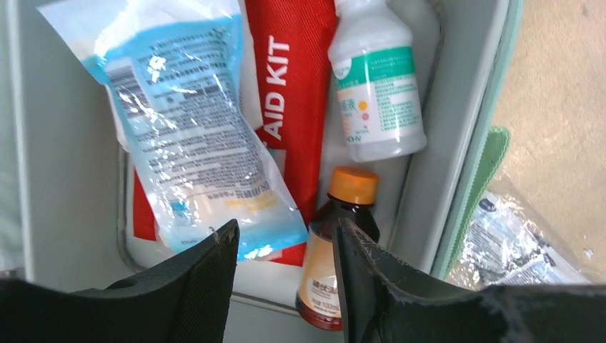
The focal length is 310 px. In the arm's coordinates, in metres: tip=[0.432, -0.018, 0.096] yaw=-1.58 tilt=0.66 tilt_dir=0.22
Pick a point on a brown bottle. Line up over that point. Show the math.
Brown bottle: at (352, 191)
Where the gripper would land: (310, 195)
Gap right in the picture: about 0.028 m
Gap up in the picture: about 0.009 m
Picture right, in the arm's axes = (cos(yaw), sin(yaw)) = (cos(-1.58), sin(-1.58)) = (-0.009, -1.000)
Picture up, in the arm's axes = (-sin(yaw), cos(yaw)) = (1.000, -0.009)
Move = gap right * picture right + gap up * picture up = 0.028 * (-0.009, -1.000) + 0.009 * (1.000, -0.009) = (0.009, -0.028) m
New position = tip + move = (0.432, -0.018) + (0.009, -0.028) = (0.441, -0.046) m
Distance to move = sqrt(0.009^2 + (-0.028)^2) = 0.029 m
Already lined up (within 0.02 m)? 0.029 >= 0.02, so no
